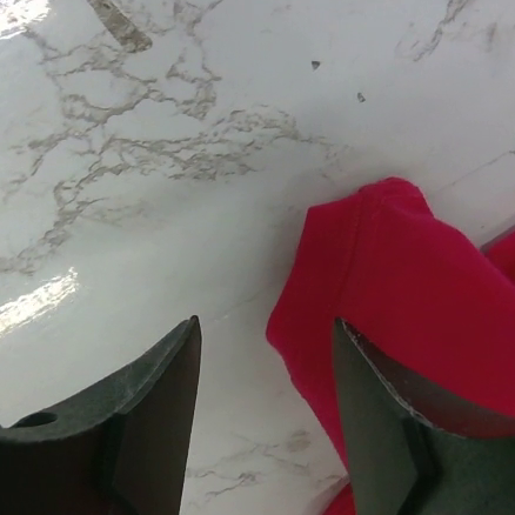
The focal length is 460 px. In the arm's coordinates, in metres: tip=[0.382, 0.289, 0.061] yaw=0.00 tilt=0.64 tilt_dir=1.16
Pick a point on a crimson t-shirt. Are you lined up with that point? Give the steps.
Crimson t-shirt: at (449, 302)
Spot straight below the gripper: (234, 288)
Gap right in the picture ≈ 0.070 m
Gap up in the picture ≈ 0.002 m
Picture right, in the arm's axes = (cos(yaw), sin(yaw)) = (cos(0.00), sin(0.00)) = (1.000, 0.000)
Picture up, in the arm's axes = (-sin(yaw), cos(yaw)) = (0.000, 1.000)
Move = gap right × picture right + gap up × picture up = 0.070 × (1.000, 0.000) + 0.002 × (0.000, 1.000) = (0.070, 0.002) m
New position = tip + move = (0.382, 0.289) + (0.070, 0.002) = (0.452, 0.291) m
Length of the move = √(0.070² + 0.002²) = 0.070 m
Lined up (within 0.02 m)? 0.070 ≥ 0.02, so no
